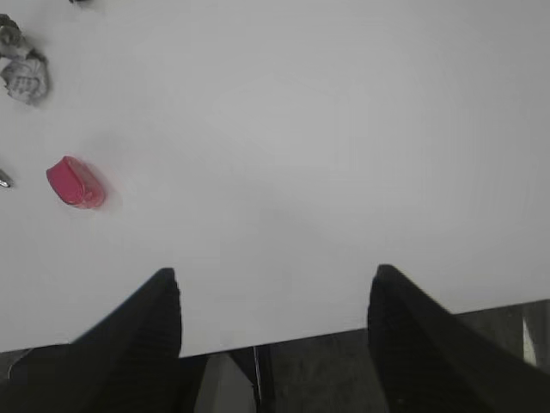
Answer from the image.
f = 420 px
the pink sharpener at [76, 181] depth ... 11.5 inches.
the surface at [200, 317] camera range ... 12.8 inches.
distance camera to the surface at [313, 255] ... 12.9 inches.
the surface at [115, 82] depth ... 13.1 inches.
